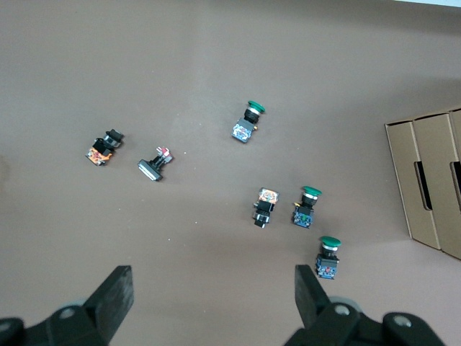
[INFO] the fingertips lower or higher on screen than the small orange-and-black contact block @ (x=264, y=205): Lower.
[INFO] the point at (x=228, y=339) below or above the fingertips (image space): Below.
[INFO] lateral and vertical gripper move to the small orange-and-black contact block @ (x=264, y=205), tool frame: Right by 0.08 m; down by 0.05 m.
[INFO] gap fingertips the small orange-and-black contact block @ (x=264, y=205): 0.39 m.
